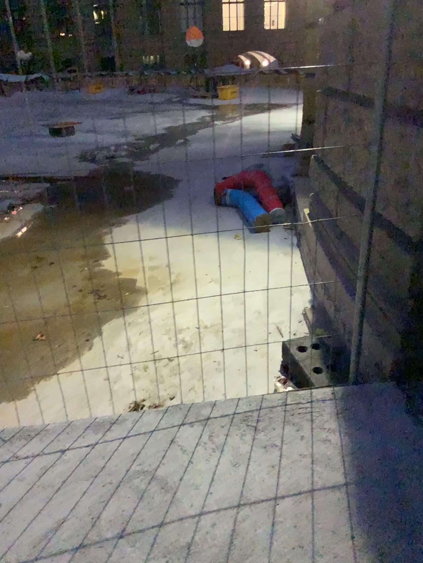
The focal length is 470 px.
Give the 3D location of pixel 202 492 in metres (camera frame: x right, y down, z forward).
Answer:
(-0.03, 0.78, 1.67)

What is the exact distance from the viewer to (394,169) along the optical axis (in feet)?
7.13

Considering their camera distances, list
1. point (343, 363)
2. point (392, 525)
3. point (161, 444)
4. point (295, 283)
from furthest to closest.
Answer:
point (295, 283) → point (343, 363) → point (161, 444) → point (392, 525)

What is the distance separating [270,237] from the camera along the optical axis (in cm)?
464

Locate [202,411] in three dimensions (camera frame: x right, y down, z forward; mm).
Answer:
(-35, 600, 2064)

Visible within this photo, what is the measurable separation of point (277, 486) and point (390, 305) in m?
1.05

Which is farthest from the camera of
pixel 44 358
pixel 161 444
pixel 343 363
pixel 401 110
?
pixel 44 358

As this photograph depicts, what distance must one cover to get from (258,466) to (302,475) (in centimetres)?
16

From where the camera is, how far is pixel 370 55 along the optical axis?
7.62ft

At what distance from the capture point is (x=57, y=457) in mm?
1873

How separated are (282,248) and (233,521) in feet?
10.2

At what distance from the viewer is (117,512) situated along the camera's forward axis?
5.34ft

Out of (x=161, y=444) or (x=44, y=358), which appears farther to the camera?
(x=44, y=358)

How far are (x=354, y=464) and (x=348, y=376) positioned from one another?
0.82 meters

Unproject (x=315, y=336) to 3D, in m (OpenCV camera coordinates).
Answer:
(0.59, 0.35, 2.66)

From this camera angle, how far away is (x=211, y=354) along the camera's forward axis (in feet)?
9.16

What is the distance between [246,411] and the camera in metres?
2.04

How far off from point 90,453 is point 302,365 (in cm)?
113

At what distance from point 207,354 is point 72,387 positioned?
774mm

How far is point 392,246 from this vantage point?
2.24m

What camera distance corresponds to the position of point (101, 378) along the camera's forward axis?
262 cm
